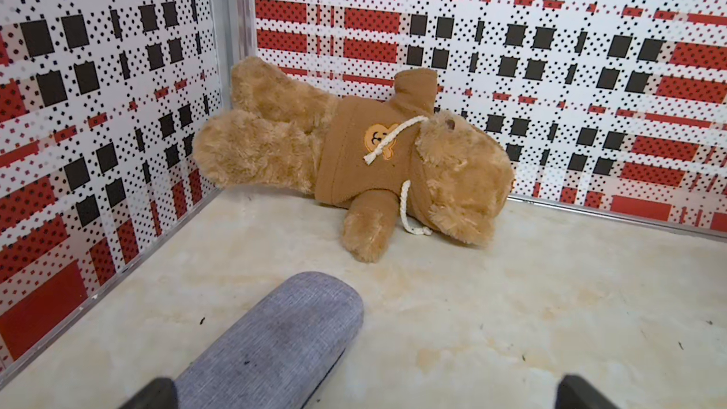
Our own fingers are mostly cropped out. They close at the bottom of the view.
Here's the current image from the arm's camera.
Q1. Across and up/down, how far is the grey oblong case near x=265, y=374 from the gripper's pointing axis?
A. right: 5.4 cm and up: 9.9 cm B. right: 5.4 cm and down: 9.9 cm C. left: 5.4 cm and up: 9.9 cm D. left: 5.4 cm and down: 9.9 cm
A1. D. left: 5.4 cm and down: 9.9 cm

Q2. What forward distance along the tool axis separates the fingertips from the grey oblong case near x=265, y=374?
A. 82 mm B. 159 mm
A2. A. 82 mm

